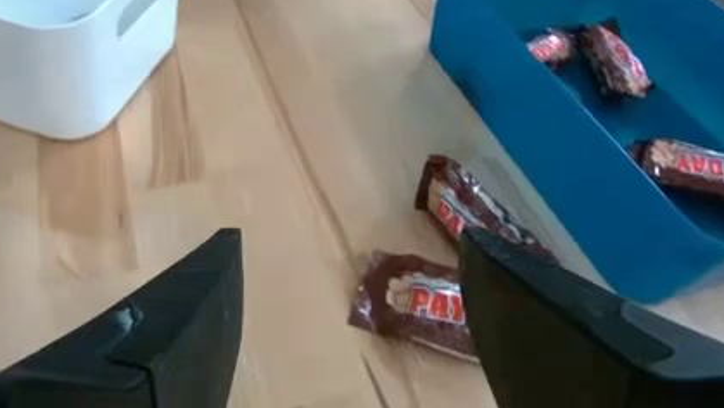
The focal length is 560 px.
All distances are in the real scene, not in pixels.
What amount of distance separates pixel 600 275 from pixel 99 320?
0.974 ft

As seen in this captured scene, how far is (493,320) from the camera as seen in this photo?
9.9cm

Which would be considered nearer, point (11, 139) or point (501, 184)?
point (11, 139)

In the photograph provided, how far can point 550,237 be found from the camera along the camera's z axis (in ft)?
1.07

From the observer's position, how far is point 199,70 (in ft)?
1.17

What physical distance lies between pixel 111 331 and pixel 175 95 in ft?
0.97

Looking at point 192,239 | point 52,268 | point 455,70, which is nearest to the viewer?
point 52,268

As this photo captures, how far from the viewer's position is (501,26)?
13.17 inches

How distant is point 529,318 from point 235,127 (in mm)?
270

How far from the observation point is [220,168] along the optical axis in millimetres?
309

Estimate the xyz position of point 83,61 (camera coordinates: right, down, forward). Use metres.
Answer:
(-0.135, -0.069, 0.259)

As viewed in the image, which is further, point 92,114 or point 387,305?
point 92,114

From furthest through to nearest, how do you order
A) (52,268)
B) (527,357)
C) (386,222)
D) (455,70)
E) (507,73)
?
(455,70), (507,73), (386,222), (52,268), (527,357)

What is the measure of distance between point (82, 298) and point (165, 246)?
44 mm

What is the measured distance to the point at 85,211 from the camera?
0.27 metres

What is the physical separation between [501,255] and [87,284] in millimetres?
214

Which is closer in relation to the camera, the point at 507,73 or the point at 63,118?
the point at 63,118

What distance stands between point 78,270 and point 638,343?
24.6 centimetres

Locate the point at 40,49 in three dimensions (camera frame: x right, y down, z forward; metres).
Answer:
(-0.147, -0.070, 0.242)

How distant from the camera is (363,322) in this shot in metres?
0.27

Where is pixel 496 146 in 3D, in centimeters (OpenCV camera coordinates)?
(8.5, -3.8, 36.7)

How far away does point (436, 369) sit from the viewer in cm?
26.3

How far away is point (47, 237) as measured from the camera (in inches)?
10.23
